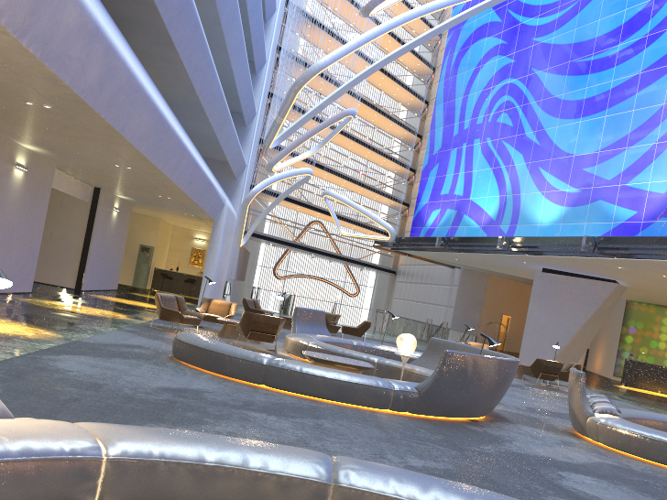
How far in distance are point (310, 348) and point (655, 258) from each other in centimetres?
1299

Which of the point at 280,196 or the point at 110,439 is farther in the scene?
the point at 280,196

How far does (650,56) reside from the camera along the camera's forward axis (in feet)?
90.9

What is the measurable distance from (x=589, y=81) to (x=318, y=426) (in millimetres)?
25089

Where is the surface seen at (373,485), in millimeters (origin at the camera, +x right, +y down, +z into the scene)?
(235, 1397, 4783)

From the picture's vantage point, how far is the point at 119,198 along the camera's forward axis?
29101 millimetres

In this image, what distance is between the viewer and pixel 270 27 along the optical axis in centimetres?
3958

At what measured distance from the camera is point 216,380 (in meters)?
10.8

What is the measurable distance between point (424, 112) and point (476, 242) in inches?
1272

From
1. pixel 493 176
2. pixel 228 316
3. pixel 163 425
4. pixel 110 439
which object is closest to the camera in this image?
pixel 110 439

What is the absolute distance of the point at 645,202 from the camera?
26.4 metres

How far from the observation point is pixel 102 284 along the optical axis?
28.8 m

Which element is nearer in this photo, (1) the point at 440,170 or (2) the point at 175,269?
(1) the point at 440,170

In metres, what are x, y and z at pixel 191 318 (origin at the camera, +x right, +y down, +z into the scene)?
(-3.04, 1.46, 17.25)

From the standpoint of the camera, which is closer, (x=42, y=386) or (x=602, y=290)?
(x=42, y=386)

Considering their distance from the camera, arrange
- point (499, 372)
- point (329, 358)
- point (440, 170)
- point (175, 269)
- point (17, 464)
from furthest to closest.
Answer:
point (175, 269) → point (440, 170) → point (329, 358) → point (499, 372) → point (17, 464)

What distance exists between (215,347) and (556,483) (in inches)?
202

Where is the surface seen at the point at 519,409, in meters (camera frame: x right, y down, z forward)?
(3.36, 2.91, 14.87)

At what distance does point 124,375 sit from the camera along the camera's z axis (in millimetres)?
9600

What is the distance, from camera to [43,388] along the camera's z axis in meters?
7.76

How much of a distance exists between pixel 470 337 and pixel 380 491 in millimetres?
37247

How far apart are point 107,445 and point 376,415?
643 cm

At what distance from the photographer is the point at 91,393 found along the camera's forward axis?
26.3ft
